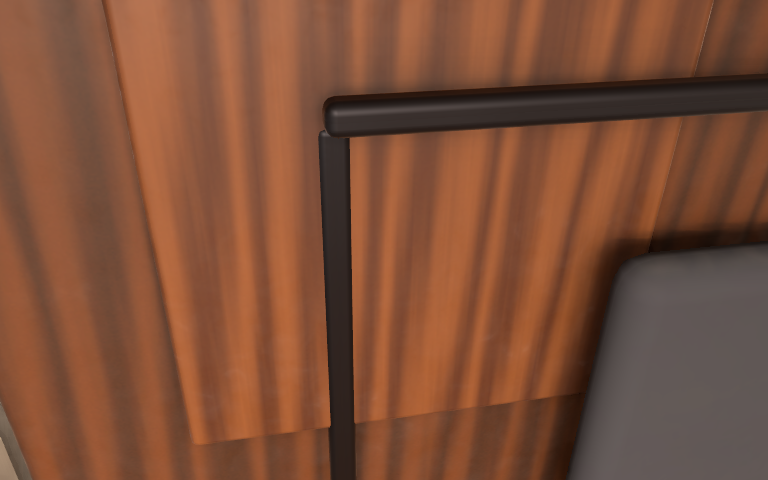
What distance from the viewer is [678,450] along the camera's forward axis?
65.6 centimetres

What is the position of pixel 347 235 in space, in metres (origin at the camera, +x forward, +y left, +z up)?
(0.590, 0.033, 0.004)

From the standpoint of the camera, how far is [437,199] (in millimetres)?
591

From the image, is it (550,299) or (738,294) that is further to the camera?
(550,299)

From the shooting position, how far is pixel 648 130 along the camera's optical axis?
0.595m

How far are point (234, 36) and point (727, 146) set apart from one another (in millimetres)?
468

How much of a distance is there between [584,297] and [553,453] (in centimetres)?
25.4

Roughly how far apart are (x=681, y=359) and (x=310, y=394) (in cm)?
35.8

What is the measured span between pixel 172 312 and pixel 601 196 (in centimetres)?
41.2

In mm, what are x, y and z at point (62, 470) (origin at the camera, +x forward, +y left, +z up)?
(691, 336, -241)

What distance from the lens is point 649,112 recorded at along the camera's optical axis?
0.547 meters

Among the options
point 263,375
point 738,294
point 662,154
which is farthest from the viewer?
point 263,375

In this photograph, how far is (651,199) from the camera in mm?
636

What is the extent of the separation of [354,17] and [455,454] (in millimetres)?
532

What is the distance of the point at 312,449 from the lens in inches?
29.34

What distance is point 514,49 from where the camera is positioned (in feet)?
1.744

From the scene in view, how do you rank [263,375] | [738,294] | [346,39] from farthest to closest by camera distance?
[263,375] > [738,294] > [346,39]

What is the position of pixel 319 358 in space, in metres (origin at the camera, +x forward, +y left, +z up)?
(0.662, 0.065, -0.119)

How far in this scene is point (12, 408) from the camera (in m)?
0.638

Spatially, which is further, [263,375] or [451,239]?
[263,375]

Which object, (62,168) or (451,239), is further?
(451,239)

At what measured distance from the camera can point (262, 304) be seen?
24.20 inches

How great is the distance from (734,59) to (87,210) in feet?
1.884
